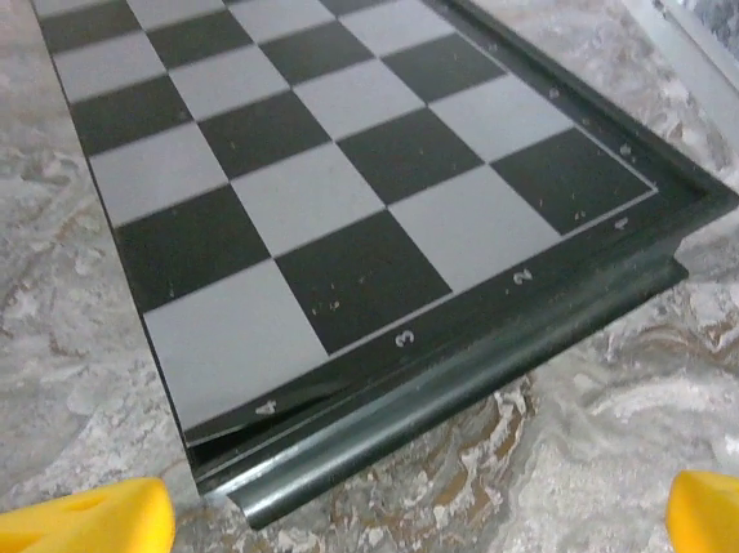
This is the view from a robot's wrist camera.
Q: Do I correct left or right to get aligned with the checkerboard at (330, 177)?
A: Hmm, left.
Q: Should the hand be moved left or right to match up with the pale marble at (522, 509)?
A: The answer is right.
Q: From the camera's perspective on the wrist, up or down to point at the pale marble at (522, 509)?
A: Down, in the image.
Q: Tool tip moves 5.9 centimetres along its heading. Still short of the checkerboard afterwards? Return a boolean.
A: true
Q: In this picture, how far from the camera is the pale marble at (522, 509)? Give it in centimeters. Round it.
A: That's 15 centimetres.
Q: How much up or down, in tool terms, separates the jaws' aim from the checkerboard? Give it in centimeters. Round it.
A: It's 4 centimetres up.
